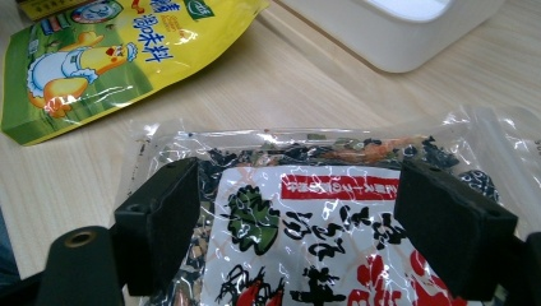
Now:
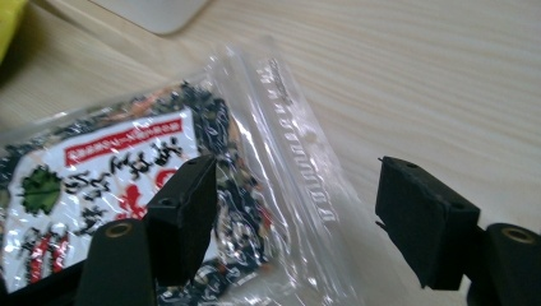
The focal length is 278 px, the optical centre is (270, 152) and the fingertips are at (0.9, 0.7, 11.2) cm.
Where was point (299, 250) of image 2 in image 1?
out of view
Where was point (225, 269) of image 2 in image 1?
out of view
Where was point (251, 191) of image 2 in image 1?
out of view
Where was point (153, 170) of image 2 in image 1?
[406, 245]
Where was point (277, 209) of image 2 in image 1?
out of view
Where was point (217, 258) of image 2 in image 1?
out of view
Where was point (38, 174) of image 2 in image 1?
[249, 196]
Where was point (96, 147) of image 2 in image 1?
[322, 186]
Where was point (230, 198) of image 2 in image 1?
out of view
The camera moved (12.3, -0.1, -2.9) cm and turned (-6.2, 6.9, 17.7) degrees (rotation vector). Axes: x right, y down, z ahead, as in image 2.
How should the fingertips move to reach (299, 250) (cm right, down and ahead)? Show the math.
In image 1: out of view, so can't triangulate
Depth: about 15.3 cm
Right of the camera = (x - centre x) * depth / focal length = (299 - 270) * 15.3 / 278 = 1.6 cm
Down from the camera = (y - centre y) * depth / focal length = (250 - 152) * 15.3 / 278 = 5.4 cm
Offset = (right, down, depth) - fingertips = (1.6, 5.4, 15.3) - (0.9, 0.7, 11.2) = (0.7, 4.7, 4.1) cm
Between the fingers? no
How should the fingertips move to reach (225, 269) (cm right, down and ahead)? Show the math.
In image 1: out of view, so can't triangulate
Depth: about 14.4 cm
Right of the camera = (x - centre x) * depth / focal length = (225 - 270) * 14.4 / 278 = -2.3 cm
Down from the camera = (y - centre y) * depth / focal length = (269 - 152) * 14.4 / 278 = 6.1 cm
Offset = (right, down, depth) - fingertips = (-2.3, 6.1, 14.4) - (0.9, 0.7, 11.2) = (-3.2, 5.4, 3.2) cm
Between the fingers? no
